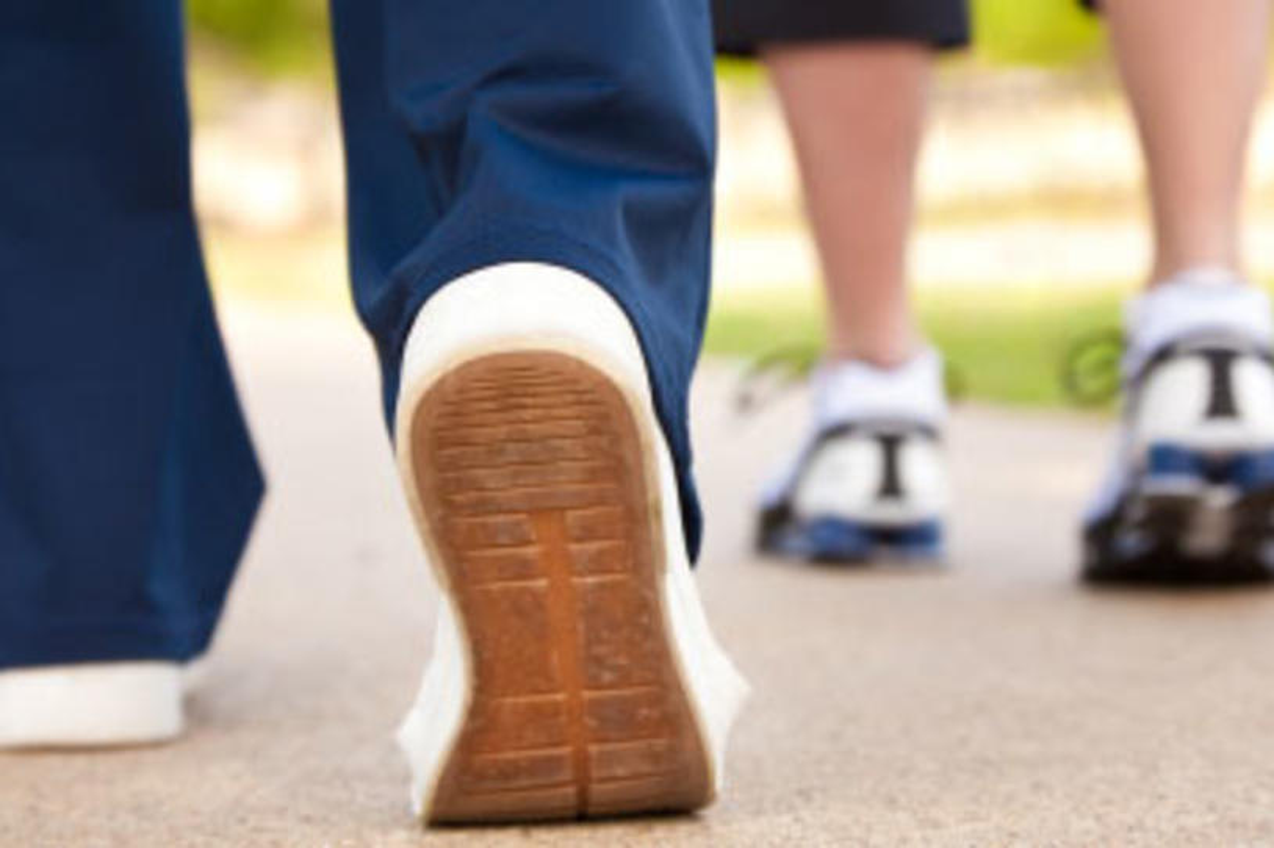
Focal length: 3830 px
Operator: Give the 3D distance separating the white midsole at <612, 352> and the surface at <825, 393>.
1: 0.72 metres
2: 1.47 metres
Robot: 1
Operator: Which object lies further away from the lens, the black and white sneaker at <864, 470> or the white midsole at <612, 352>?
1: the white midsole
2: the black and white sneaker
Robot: 2
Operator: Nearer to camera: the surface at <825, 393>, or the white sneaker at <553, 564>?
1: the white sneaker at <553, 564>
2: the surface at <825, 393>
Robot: 1
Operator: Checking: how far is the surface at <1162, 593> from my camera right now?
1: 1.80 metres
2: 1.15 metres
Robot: 1
